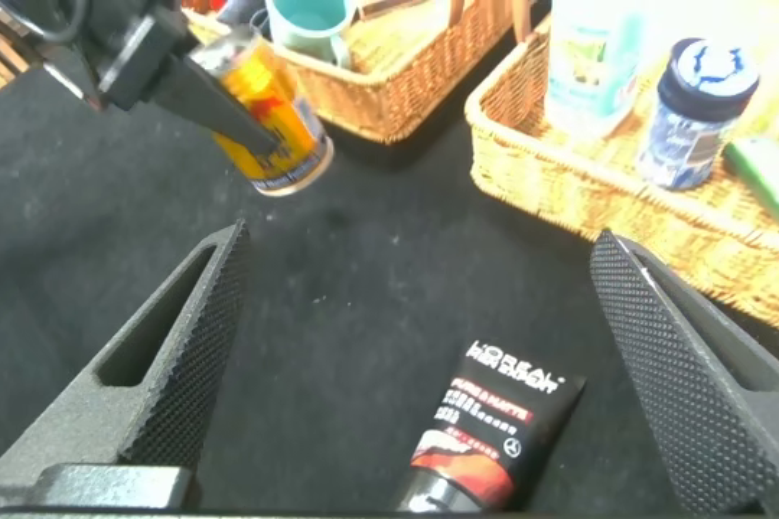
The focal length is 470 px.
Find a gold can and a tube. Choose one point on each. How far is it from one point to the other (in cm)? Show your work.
Gold can: at (237, 58), depth ≈ 26.7 cm
Tube: at (509, 401), depth ≈ 26.4 cm
Difference across the image ≈ 25.0 cm
Depth difference = 26.7 − 26.4 = 0.3 cm
Straight-line distance = √(difference across the image² + depth difference²) = √(25.0² + 0.3²) = 25.0 cm
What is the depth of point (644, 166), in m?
0.325
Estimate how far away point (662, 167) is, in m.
0.313
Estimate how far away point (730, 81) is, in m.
0.260
